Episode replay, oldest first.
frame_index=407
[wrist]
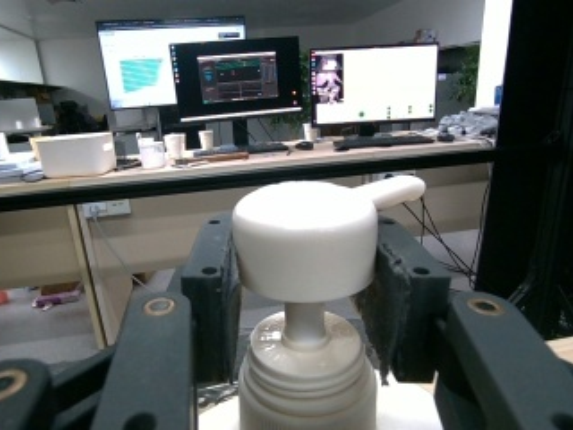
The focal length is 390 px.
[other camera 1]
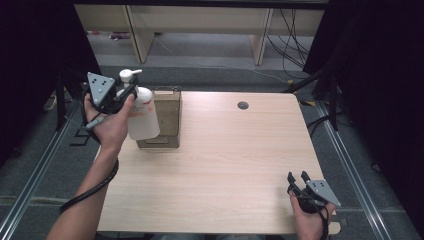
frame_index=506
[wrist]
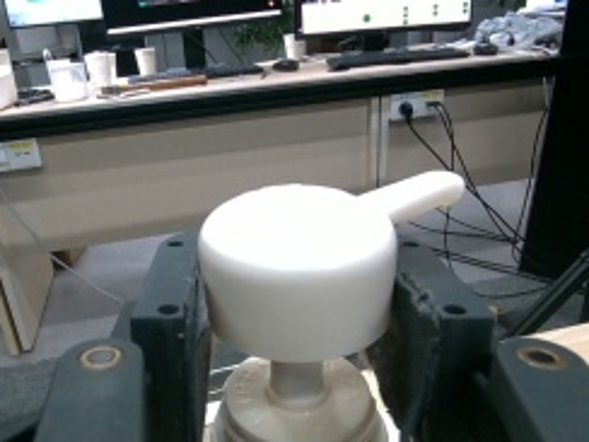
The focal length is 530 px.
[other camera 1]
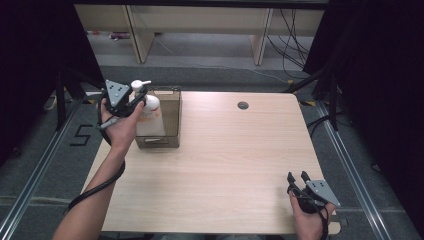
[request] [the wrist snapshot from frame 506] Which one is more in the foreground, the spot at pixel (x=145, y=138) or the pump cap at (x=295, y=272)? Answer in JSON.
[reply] {"answer": "pump cap at (x=295, y=272)"}
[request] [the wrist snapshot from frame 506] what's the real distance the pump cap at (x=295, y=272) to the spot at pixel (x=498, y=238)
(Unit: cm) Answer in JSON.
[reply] {"answer_cm": 209.1}
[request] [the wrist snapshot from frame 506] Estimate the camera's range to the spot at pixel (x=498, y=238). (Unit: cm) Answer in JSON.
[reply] {"answer_cm": 203.1}
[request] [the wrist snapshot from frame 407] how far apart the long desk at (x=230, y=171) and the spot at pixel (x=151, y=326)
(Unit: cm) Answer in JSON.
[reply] {"answer_cm": 105.0}
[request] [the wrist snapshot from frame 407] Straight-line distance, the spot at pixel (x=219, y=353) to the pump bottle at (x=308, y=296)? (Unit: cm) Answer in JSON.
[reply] {"answer_cm": 2.3}
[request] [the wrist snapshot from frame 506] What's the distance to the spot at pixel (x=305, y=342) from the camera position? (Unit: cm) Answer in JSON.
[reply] {"answer_cm": 8.5}
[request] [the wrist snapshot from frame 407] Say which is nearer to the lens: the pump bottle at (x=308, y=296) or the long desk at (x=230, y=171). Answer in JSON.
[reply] {"answer": "pump bottle"}
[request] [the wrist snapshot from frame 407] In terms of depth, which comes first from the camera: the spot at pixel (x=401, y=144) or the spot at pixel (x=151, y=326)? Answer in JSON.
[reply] {"answer": "spot at pixel (x=151, y=326)"}
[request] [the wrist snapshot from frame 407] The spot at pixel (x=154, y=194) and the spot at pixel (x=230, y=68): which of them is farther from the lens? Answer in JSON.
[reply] {"answer": "spot at pixel (x=230, y=68)"}
